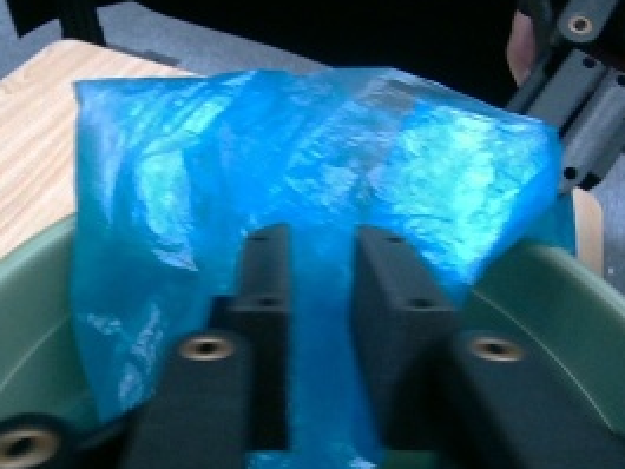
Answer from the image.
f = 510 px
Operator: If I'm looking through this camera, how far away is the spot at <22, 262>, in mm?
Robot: Approximately 143 mm.
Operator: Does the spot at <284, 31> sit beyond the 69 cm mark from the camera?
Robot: Yes
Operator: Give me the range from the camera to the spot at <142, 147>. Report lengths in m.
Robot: Its depth is about 0.147 m.
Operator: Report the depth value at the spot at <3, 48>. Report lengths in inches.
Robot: Around 62.6 in.
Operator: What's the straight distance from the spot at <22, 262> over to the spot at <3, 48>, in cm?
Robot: ~181.6 cm
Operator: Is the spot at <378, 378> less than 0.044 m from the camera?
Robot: No
